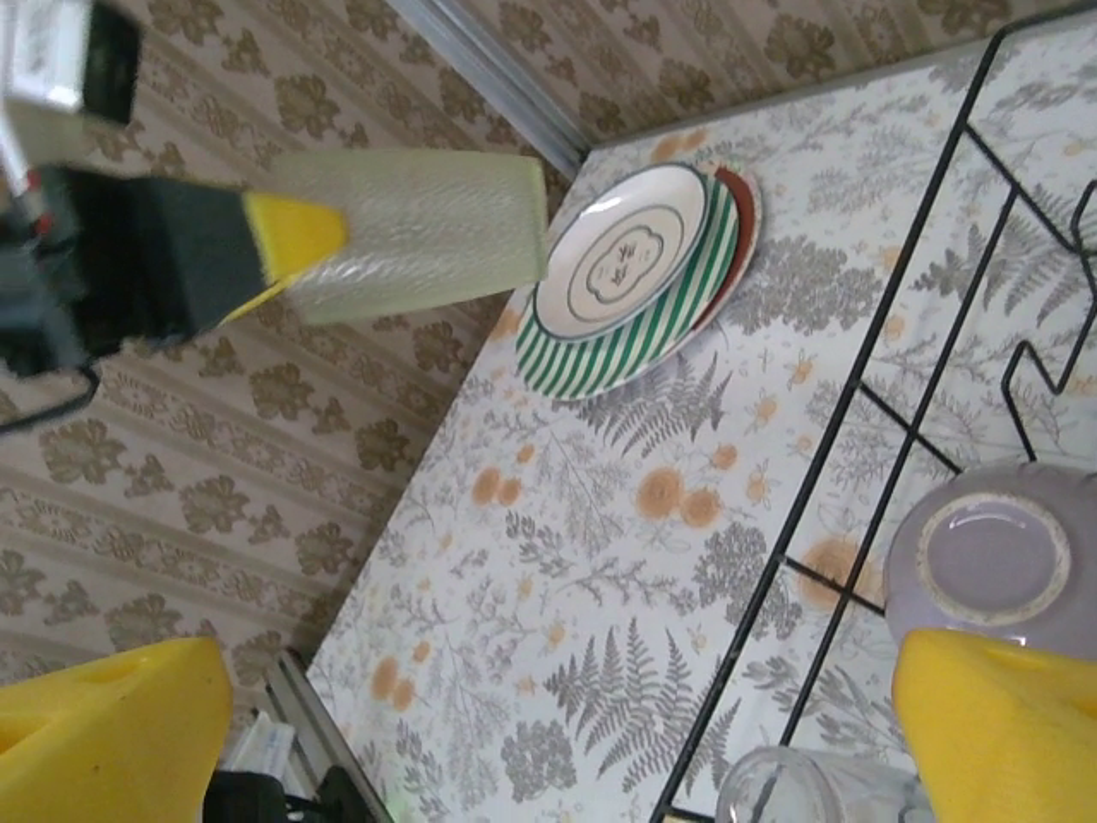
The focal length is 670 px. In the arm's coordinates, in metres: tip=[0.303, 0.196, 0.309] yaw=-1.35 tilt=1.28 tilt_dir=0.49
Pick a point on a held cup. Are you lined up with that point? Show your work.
Held cup: pixel (420, 232)
Spot straight below the gripper: below the image
Gap right in the image ~ -0.083 m
Gap up in the image ~ 0.210 m
Image right, in the arm's axes = (cos(yaw), sin(yaw)) = (cos(-1.35), sin(-1.35)) = (0.219, -0.976)
Image up, in the arm's axes = (-sin(yaw), cos(yaw)) = (0.976, 0.219)
Move = gap right * image right + gap up * image up = -0.083 * (0.219, -0.976) + 0.210 * (0.976, 0.219) = (0.187, 0.127) m
Goal = tip + move = (0.303, 0.196) + (0.187, 0.127) = (0.490, 0.323) m
Distance to move = sqrt(0.187**2 + 0.127**2) = 0.226 m
Lined up (within 0.02 m)? 0.226 >= 0.02, so no
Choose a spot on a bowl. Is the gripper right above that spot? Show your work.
Bowl: pixel (1003, 549)
Spot straight below the gripper: below the image
Gap right in the image ~ 0.040 m
Gap up in the image ~ 0.086 m
Image right, in the arm's axes = (cos(yaw), sin(yaw)) = (cos(-1.35), sin(-1.35)) = (0.219, -0.976)
Image up, in the arm's axes = (-sin(yaw), cos(yaw)) = (0.976, 0.219)
Move = gap right * image right + gap up * image up = 0.040 * (0.219, -0.976) + 0.086 * (0.976, 0.219) = (0.093, -0.020) m
Goal = tip + move = (0.303, 0.196) + (0.093, -0.020) = (0.396, 0.176) m
Distance to move = sqrt(0.093**2 + (-0.020)**2) = 0.095 m
Lined up (within 0.02 m)? 0.095 >= 0.02, so no
